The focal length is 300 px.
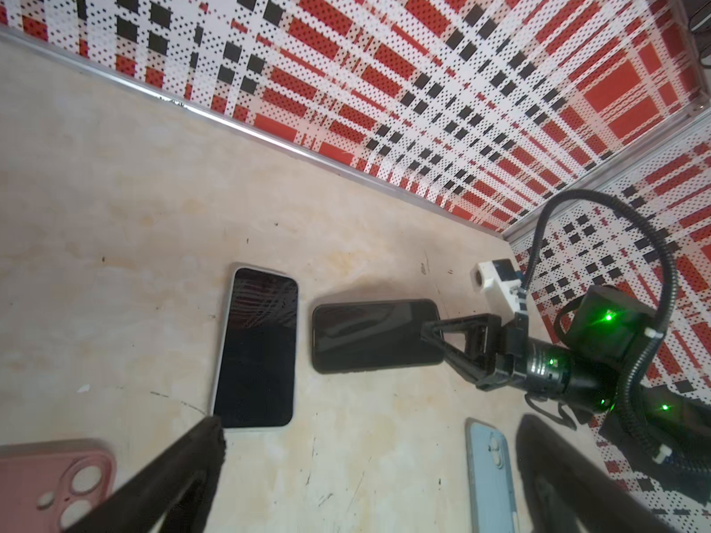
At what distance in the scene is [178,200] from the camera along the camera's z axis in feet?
1.105

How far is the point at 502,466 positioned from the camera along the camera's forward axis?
409mm

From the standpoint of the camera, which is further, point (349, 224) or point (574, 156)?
point (574, 156)

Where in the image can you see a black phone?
(373,334)

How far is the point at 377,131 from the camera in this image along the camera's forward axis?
0.538m

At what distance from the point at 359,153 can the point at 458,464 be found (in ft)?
1.625

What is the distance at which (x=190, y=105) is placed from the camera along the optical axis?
16.84 inches

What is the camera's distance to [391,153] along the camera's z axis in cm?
58.4

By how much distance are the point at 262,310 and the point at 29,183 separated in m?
0.219

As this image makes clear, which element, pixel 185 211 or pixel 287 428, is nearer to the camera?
pixel 287 428

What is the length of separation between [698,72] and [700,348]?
44.5cm

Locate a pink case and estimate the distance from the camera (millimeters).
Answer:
(20, 484), 193 millimeters

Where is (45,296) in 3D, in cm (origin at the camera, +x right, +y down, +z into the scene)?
(-23.8, 2.1, 24.3)

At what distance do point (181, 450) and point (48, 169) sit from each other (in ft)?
1.101

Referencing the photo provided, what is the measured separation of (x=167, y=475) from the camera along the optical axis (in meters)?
0.072

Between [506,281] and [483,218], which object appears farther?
[483,218]

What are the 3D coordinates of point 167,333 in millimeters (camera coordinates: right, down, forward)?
(-165, 55, 274)

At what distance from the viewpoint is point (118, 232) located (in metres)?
0.291

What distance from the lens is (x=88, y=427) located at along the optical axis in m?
0.222
